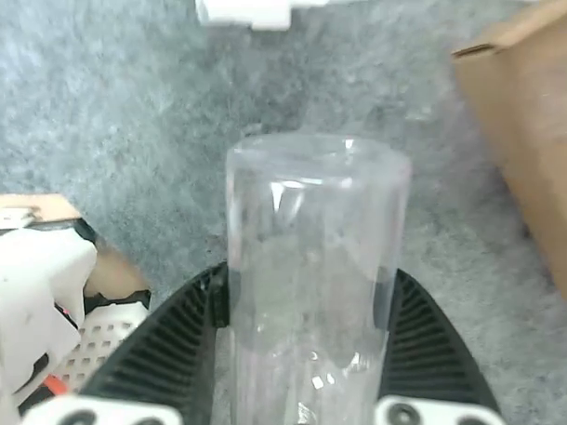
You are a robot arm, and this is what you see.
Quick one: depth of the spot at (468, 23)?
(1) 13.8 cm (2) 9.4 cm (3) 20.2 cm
3
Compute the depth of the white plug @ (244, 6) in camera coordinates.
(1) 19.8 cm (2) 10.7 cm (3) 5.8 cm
1
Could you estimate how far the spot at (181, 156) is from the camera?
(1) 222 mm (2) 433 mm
1
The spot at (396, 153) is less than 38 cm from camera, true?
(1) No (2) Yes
2
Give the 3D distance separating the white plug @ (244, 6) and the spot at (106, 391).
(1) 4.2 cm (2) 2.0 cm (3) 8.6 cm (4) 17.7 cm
4
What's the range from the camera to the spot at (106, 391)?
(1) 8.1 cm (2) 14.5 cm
1
